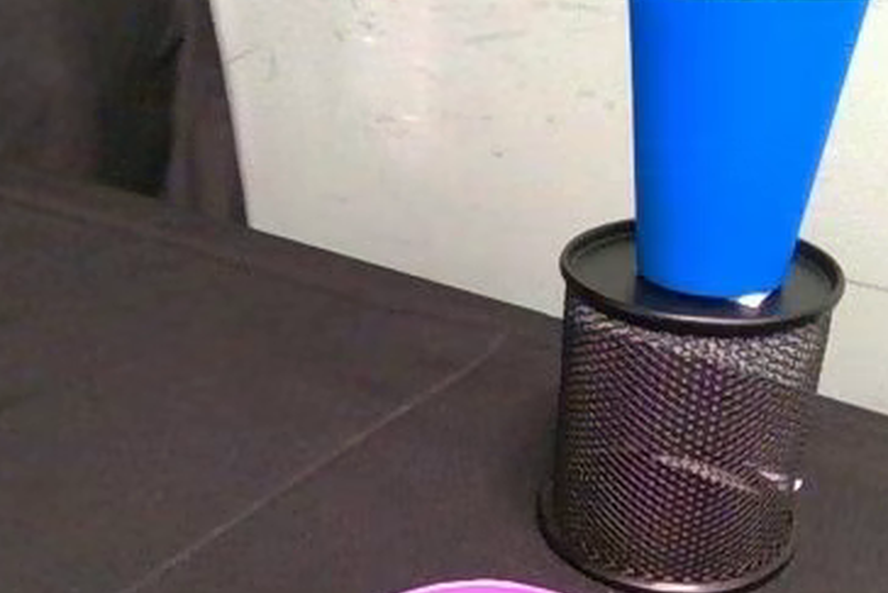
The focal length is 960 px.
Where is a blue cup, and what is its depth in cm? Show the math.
Pixel: (737, 57)
Edges: (635, 137), (825, 137)
Size in pixels = 825 - 635 = 190 px
Physical size ~ 5.0 cm
Distance from the camera = focal length * physical size / size in pixels = 960 * 5.0 / 190 = 25.3 cm
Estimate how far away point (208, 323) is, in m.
0.50
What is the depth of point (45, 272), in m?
0.57
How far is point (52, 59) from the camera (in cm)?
87.5
